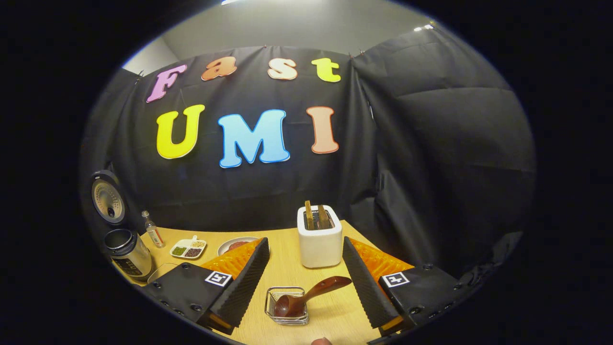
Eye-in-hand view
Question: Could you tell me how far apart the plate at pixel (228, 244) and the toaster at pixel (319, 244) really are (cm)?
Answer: 38.3cm or so.

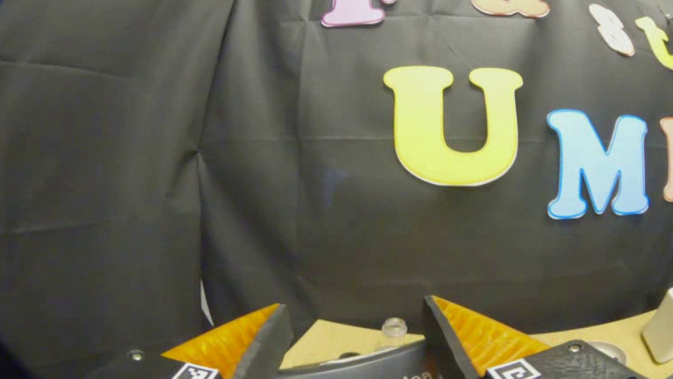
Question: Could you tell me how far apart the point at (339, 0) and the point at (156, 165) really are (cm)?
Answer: 78.1cm or so.

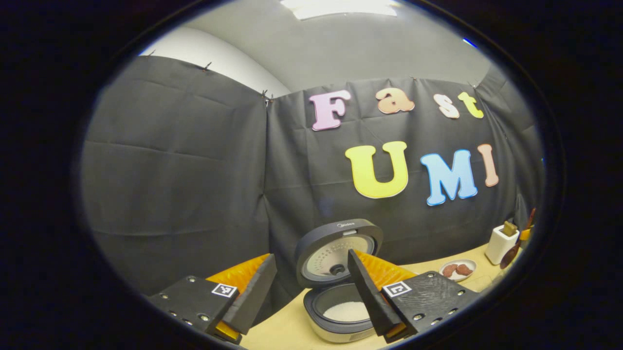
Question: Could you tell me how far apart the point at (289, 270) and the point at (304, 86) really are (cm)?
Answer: 359.6cm or so.

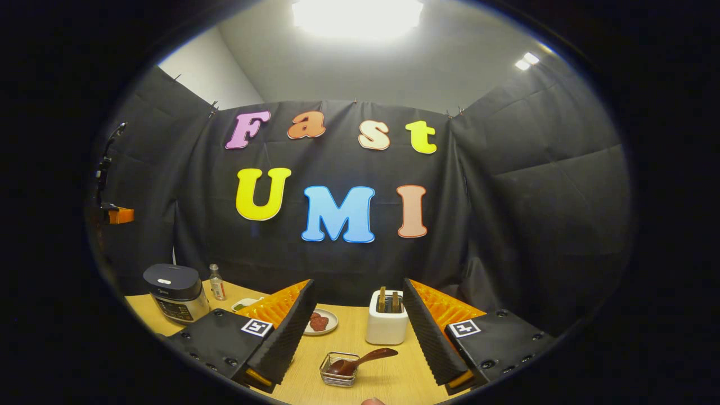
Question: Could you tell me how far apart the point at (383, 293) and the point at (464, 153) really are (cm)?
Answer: 100.9cm or so.

